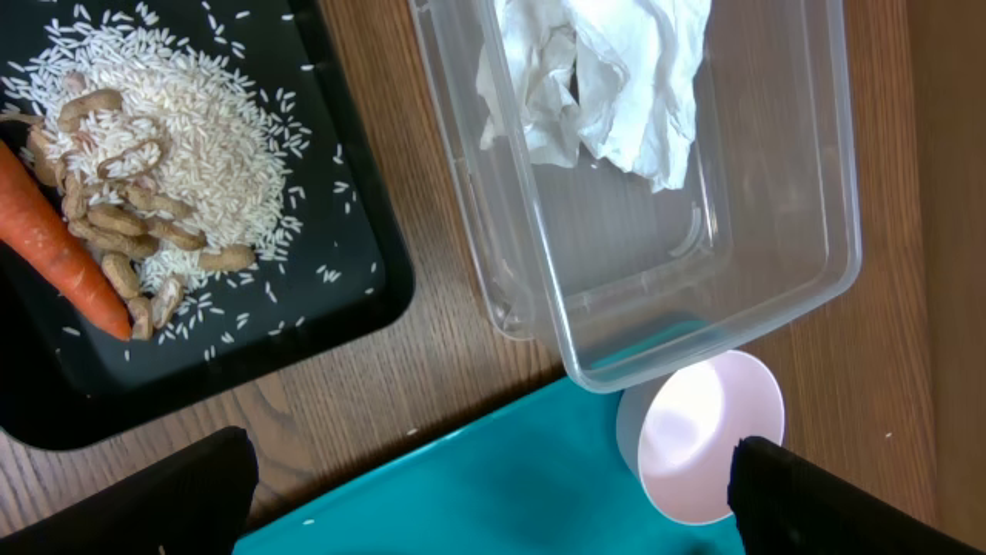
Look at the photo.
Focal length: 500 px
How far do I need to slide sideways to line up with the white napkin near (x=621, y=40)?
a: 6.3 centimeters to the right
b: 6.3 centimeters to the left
a
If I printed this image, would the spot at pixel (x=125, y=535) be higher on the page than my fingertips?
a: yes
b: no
b
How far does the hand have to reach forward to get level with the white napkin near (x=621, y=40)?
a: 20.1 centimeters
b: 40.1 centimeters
a
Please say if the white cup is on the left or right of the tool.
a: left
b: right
b
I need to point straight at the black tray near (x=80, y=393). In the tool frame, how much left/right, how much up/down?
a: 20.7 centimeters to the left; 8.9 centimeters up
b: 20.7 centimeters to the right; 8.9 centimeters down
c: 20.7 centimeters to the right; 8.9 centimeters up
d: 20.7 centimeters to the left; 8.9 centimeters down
d
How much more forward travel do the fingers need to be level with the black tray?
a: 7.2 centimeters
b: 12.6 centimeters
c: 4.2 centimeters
b
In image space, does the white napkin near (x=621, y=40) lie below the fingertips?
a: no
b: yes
a
